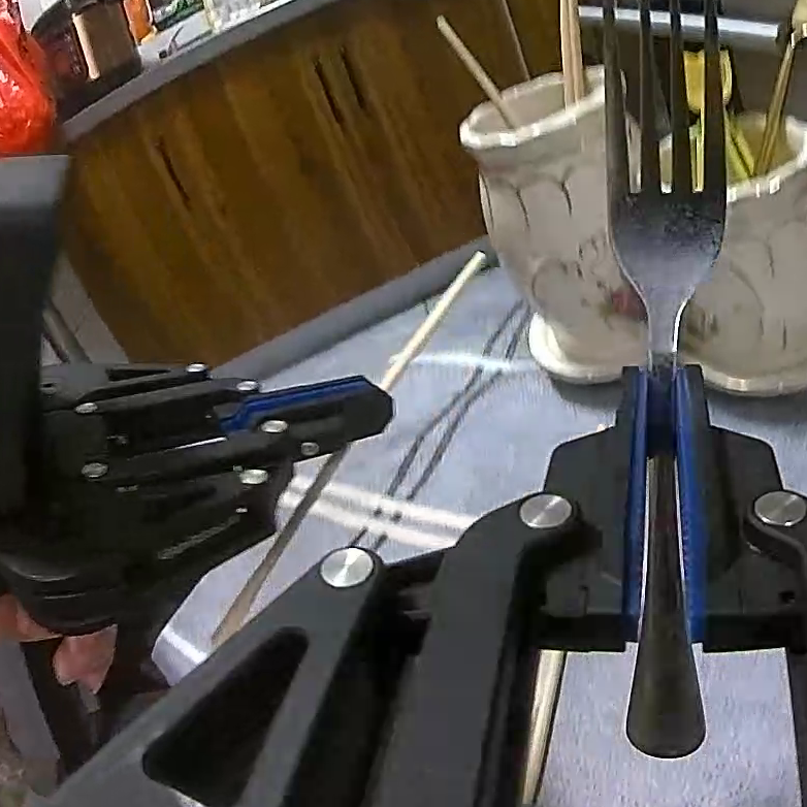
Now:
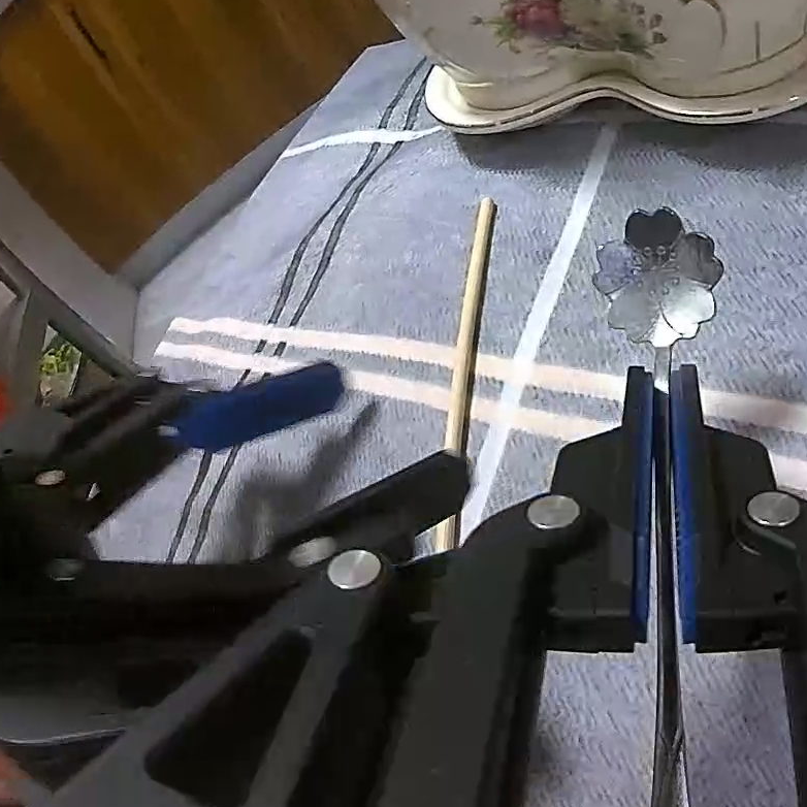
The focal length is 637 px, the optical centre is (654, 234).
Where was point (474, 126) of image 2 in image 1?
[570, 374]
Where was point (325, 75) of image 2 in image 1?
[393, 262]
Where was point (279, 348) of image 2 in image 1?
[395, 517]
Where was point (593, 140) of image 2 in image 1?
hidden
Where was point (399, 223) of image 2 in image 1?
[503, 437]
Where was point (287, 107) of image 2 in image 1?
[356, 284]
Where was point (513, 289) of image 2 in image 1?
hidden
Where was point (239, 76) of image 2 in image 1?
[313, 248]
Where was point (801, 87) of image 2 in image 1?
out of view
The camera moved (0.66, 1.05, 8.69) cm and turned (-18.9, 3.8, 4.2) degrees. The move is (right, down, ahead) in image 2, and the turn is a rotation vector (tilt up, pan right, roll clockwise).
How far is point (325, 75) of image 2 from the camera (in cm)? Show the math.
Same point in image 1: (393, 262)
Lens distortion: too large to triangulate
Estimated depth ~ 122.9 cm
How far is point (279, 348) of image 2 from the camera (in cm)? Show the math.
Same point in image 1: (395, 517)
Lens distortion: too large to triangulate
Estimated depth ~ 22.4 cm
